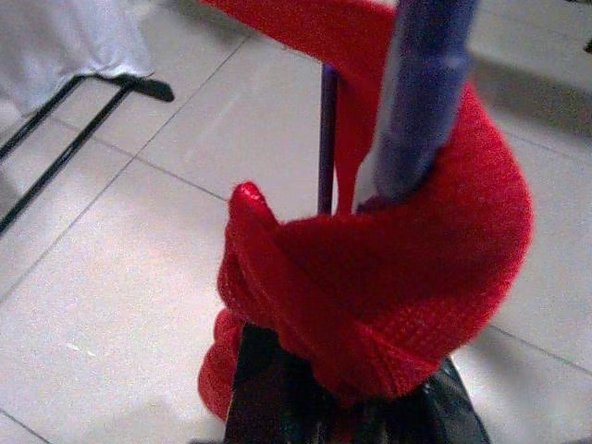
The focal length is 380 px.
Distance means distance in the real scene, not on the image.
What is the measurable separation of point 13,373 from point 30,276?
0.579 ft

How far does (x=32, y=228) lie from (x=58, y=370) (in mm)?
298

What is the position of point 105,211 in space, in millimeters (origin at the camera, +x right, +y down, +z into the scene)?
(-412, -27, 787)

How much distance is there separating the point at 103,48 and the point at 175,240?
488 mm

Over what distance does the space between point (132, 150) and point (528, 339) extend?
92.3 centimetres

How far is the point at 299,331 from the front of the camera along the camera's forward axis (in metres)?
0.06

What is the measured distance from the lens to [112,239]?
2.497 feet

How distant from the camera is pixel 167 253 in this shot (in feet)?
2.48

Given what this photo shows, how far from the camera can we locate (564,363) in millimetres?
706

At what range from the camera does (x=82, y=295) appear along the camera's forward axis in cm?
70.9

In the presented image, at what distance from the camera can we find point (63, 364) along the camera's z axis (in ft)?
2.15

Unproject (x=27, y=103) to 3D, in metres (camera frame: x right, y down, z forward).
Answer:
(-0.623, -0.276, 0.842)

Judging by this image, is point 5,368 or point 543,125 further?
point 543,125

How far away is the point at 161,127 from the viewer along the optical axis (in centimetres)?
88.6

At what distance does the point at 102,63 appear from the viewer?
87.7cm

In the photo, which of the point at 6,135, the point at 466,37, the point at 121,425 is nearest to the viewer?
the point at 466,37

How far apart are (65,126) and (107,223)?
0.28 metres

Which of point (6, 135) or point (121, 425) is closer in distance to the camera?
point (121, 425)

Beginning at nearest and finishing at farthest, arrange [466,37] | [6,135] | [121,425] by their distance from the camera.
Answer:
[466,37] < [121,425] < [6,135]

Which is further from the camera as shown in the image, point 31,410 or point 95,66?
point 95,66

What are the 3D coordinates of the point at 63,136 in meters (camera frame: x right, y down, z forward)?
(-0.545, -0.202, 0.850)

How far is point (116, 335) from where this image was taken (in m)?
0.68

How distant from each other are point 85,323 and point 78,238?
0.18 meters
